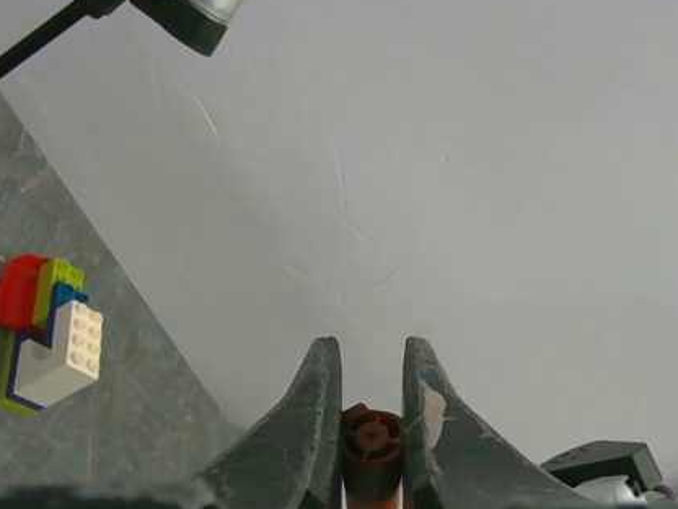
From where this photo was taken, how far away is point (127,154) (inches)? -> About 31.2 inches.
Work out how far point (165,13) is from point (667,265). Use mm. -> About 573 millimetres.
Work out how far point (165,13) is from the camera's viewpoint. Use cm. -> About 38.9 centimetres.
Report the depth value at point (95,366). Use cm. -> About 57.0 centimetres.
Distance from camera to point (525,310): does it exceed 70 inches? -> No.
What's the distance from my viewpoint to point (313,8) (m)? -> About 0.713 metres.
